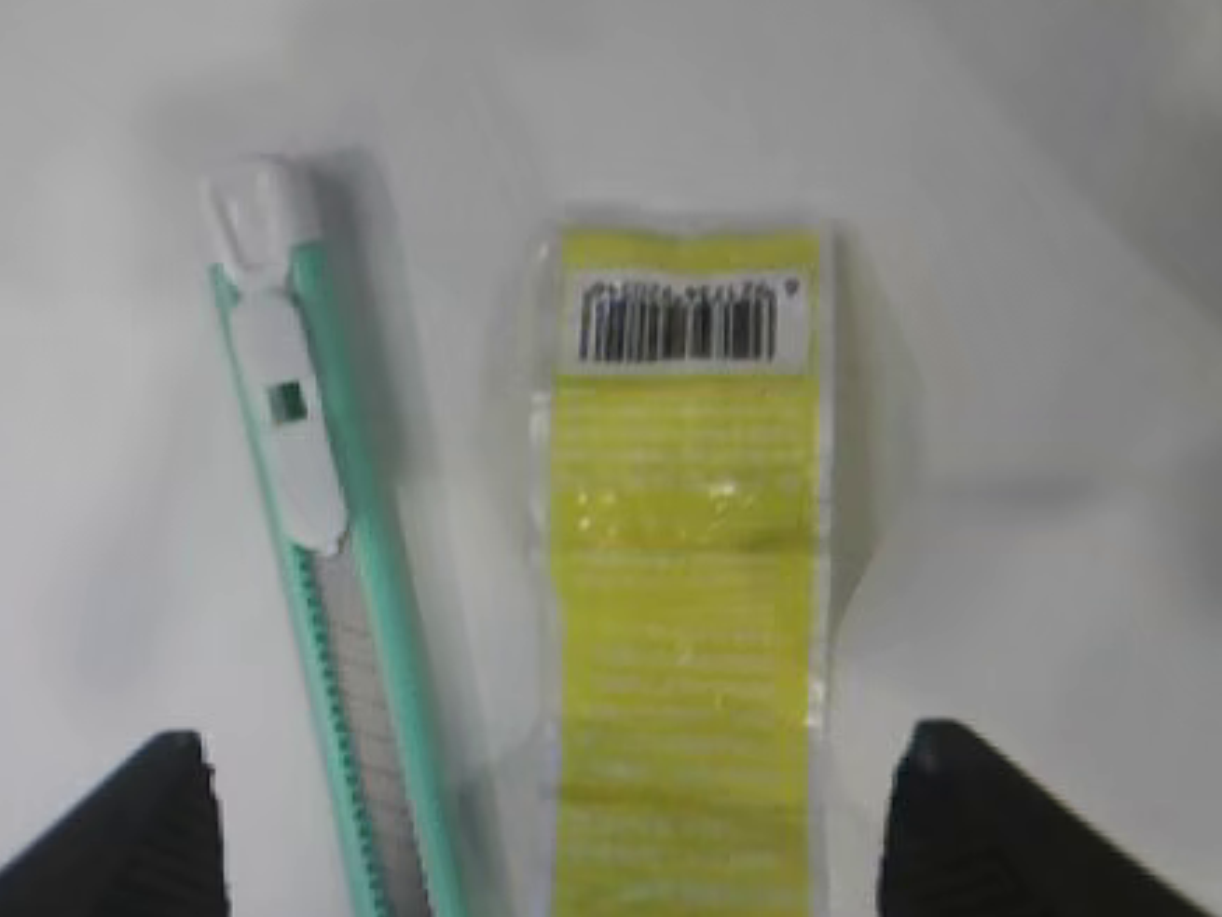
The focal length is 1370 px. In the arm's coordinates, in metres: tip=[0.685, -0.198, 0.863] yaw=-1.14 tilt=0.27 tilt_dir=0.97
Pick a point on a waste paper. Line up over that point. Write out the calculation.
Waste paper: pixel (683, 703)
Spot straight below the gripper: (595, 592)
Offset right in the picture ≈ 0.011 m
Offset up in the picture ≈ -0.016 m
Picture right, in the arm's axes = (cos(yaw), sin(yaw)) = (cos(-1.14), sin(-1.14)) = (0.418, -0.909)
Picture up, in the arm's axes = (-sin(yaw), cos(yaw)) = (0.909, 0.418)
Move = offset right × picture right + offset up × picture up = 0.011 × (0.418, -0.909) + (-0.016) × (0.909, 0.418) = (-0.010, -0.017) m
New position = tip + move = (0.685, -0.198) + (-0.010, -0.017) = (0.675, -0.215) m
Distance to move = √((-0.010)² + (-0.017)²) = 0.01972 m
Lined up to begin with (within 0.02 m)? 0.01972 < 0.02, so yes
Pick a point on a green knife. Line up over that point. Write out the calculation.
Green knife: pixel (342, 630)
Spot straight below the gripper: (595, 592)
Offset right in the picture ≈ -0.035 m
Offset up in the picture ≈ -0.008 m
Picture right, in the arm's axes = (cos(yaw), sin(yaw)) = (cos(-1.14), sin(-1.14)) = (0.418, -0.909)
Picture up, in the arm's axes = (-sin(yaw), cos(yaw)) = (0.909, 0.418)
Move = offset right × picture right + offset up × picture up = -0.035 × (0.418, -0.909) + (-0.008) × (0.909, 0.418) = (-0.022, 0.028) m
New position = tip + move = (0.685, -0.198) + (-0.022, 0.028) = (0.663, -0.170) m
Distance to move = √((-0.022)² + 0.028²) = 0.036 m
Lined up to begin with (within 0.02 m)? 0.036 ≥ 0.02, so no
